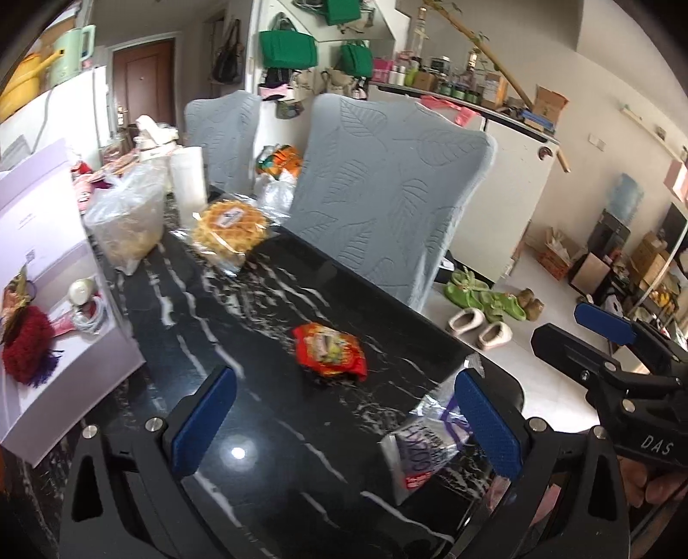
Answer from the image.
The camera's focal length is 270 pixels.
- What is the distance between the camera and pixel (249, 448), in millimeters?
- ~169 millimeters
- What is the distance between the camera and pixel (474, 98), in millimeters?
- ~1009 millimeters
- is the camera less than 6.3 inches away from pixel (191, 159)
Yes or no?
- No
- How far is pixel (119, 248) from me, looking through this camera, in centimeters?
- ~26.5 centimeters
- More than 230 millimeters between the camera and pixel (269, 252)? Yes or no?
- Yes
